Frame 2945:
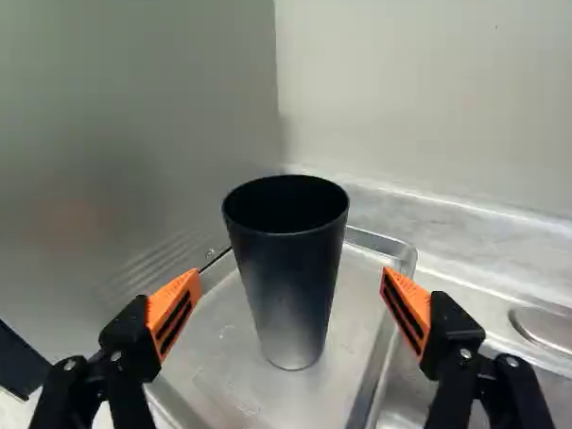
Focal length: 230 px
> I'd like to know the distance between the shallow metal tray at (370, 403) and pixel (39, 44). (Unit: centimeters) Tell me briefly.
It's about 33.7 cm.
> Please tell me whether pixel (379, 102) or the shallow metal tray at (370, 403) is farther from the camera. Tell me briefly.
Pixel (379, 102), I'd say.
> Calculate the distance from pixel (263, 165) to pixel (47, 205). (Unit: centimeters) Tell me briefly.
Close to 24.0 cm.
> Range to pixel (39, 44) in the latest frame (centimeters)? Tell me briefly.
I'd say 12.9 cm.
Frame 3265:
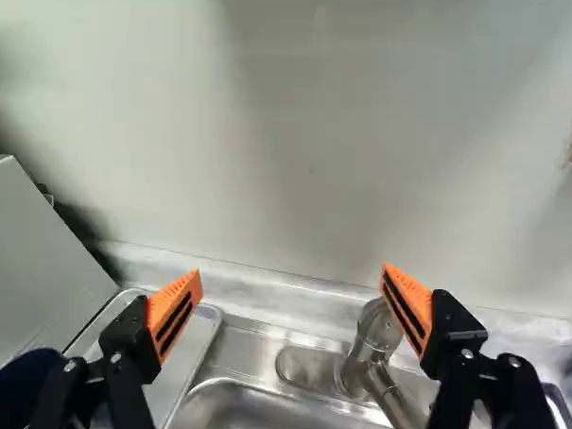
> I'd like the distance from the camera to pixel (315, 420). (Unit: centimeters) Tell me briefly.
32.2 cm.
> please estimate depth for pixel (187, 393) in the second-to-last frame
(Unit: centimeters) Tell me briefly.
19.8 cm from the camera.
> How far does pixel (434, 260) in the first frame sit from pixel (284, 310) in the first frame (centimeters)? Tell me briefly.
They're about 29.1 cm apart.
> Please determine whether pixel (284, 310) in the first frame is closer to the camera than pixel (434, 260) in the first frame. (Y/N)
Y
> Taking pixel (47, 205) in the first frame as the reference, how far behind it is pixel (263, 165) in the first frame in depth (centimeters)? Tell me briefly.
19.2 cm.
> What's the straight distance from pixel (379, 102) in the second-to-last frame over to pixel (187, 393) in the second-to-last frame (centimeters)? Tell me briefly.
roughly 41.3 cm
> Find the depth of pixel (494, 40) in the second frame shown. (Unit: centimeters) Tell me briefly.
About 16.8 cm from the camera.
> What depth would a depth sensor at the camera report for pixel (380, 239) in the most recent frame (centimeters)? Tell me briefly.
Around 30.6 cm.
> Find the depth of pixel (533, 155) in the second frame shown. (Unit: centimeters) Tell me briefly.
Roughly 20.5 cm.
